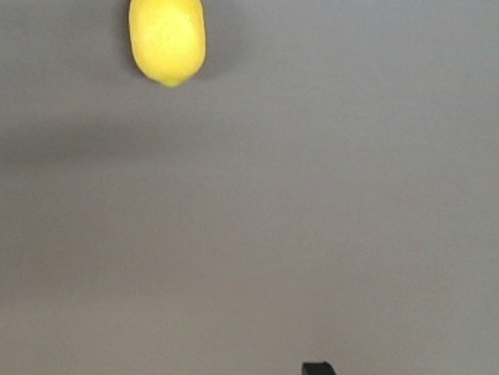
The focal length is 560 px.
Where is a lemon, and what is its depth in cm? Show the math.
Pixel: (167, 13)
Opposite edges: (130, 26), (203, 26)
Span in the image = 203 - 130 = 73 px
True span ~ 5.6 cm
Depth = focal length * true span / span in the image = 560 * 5.6 / 73 = 43.0 cm
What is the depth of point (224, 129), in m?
0.51
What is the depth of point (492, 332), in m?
0.59
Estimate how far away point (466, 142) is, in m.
0.51
